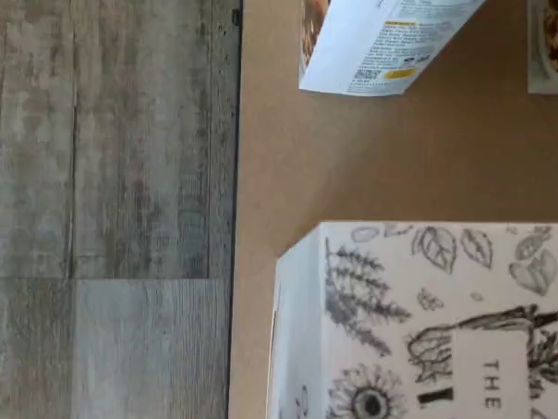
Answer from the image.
1. Could you check if the spot at x=402, y=154 is closer to the camera than 0.15 meters?
No.
2. How far away does the spot at x=352, y=391 sit from the point where this was shot, in meters?
0.106 meters.
3. Tell me how far into the scene the spot at x=195, y=282 sits, measured from the camera. I need it in meters.
0.358 meters.
4. What's the distance from my viewpoint to the spot at x=21, y=42, in meters?
0.370 meters.
